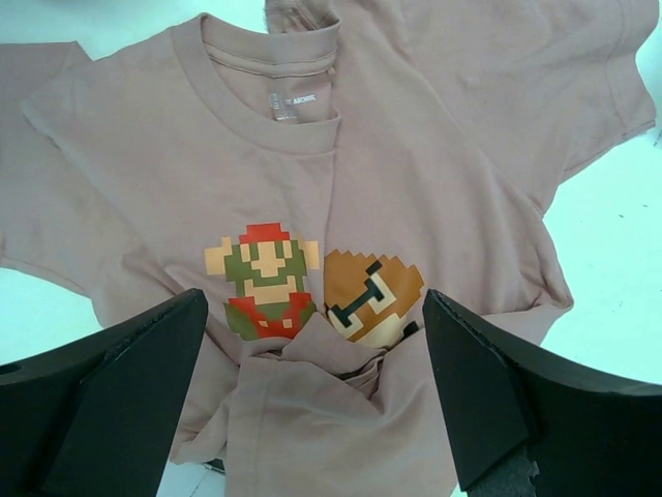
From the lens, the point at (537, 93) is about 31.8 cm away.
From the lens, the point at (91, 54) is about 30.1 cm away.
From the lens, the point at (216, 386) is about 31.1 cm away.
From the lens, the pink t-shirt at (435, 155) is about 31.9 cm away.
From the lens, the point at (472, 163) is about 32.1 cm away.
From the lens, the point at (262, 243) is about 31.7 cm away.
